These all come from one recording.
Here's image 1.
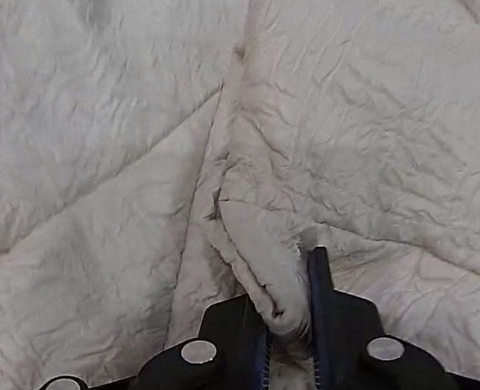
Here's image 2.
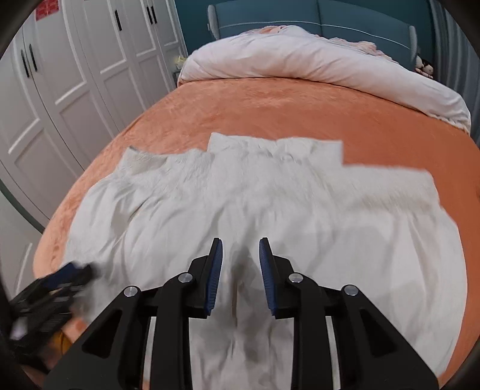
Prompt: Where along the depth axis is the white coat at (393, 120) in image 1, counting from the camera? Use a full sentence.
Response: In camera coordinates, the white coat at (393, 120) in image 1 has a depth of 142 mm.

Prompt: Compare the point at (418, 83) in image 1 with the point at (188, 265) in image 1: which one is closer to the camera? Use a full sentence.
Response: Of the point at (418, 83) in image 1 and the point at (188, 265) in image 1, the one in front from the camera's view is the point at (188, 265) in image 1.

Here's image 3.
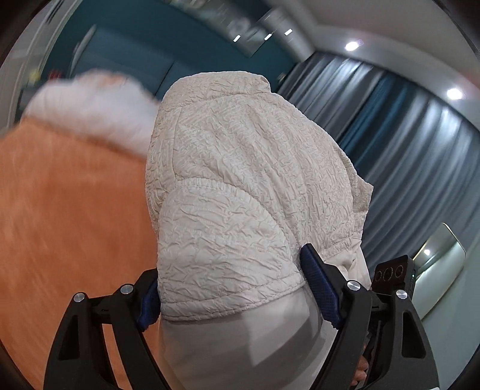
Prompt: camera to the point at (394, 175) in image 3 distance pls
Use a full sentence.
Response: The point at (394, 175) in image 3 lies at roughly 1179 mm from the camera.

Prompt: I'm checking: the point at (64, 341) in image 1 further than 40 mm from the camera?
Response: yep

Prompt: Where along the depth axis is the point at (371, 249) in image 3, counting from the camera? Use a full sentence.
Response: The depth at the point at (371, 249) in image 3 is 1279 mm.

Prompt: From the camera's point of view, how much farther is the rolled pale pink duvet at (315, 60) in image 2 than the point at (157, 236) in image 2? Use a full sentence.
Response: The front-to-back separation from the point at (157, 236) in image 2 back to the rolled pale pink duvet at (315, 60) in image 2 is 378 mm.

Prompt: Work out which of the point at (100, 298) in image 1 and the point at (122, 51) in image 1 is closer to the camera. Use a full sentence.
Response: Weighing the point at (100, 298) in image 1 against the point at (122, 51) in image 1 for camera distance, the nearer is the point at (100, 298) in image 1.

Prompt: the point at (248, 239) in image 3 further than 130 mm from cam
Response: nope

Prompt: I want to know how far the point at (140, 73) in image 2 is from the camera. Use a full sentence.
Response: The depth of the point at (140, 73) in image 2 is 1124 mm.

